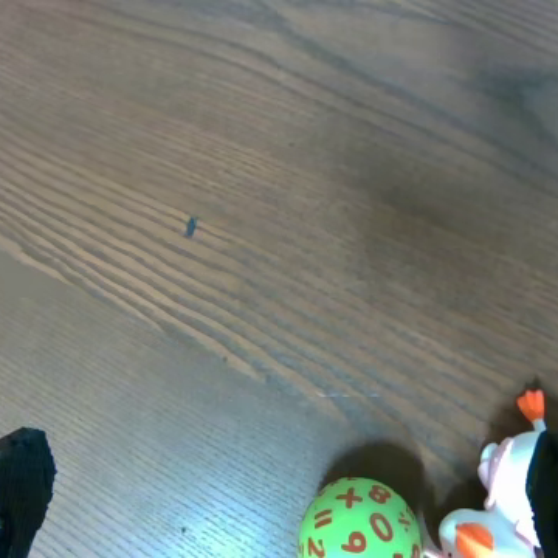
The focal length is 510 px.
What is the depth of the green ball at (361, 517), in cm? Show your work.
Actual size ≈ 5.8 cm
Edge pixels: (304, 517), (414, 517)
Apparent size = 414 - 304 = 110 px
Depth = focal length * actual size / apparent size = 510 * 5.8 / 110 = 26.9 cm
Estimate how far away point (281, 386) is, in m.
0.326
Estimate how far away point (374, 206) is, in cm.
34.3
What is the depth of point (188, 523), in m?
0.316
